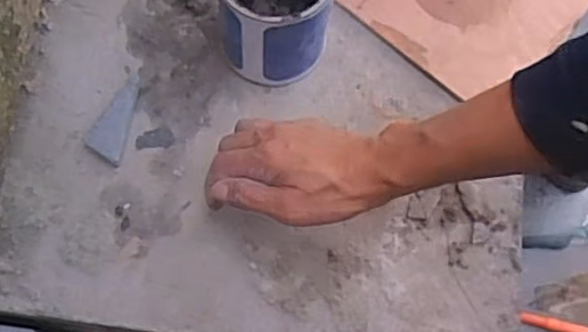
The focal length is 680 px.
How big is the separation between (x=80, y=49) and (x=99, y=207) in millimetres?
160

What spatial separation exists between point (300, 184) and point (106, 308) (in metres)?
0.214

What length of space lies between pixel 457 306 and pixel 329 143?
7.43 inches

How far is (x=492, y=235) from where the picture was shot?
24.13 inches

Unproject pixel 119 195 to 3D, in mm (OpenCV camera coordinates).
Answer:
(-157, 27, 606)

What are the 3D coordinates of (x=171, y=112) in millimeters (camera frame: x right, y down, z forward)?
(-114, -50, 630)

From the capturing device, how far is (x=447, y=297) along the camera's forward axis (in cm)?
59.4

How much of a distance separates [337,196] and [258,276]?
131 millimetres

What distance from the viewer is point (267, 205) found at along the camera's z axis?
0.504 m

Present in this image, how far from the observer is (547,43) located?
2.178 feet

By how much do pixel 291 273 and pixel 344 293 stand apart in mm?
49

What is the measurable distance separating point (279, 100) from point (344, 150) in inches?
5.72

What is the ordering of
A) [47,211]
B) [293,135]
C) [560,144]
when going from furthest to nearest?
[47,211], [293,135], [560,144]

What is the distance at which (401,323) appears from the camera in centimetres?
58.5

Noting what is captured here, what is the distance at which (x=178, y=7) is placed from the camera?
2.170ft

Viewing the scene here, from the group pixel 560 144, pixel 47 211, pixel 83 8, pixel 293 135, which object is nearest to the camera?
pixel 560 144

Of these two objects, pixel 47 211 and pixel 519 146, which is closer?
pixel 519 146

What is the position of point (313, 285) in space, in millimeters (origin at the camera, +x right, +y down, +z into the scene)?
(17, 103, 590)

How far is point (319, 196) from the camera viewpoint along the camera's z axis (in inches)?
19.70

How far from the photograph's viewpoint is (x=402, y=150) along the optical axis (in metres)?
0.486

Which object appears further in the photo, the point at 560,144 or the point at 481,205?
the point at 481,205

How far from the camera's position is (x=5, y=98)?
1.908 ft

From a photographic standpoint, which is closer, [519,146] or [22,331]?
[519,146]
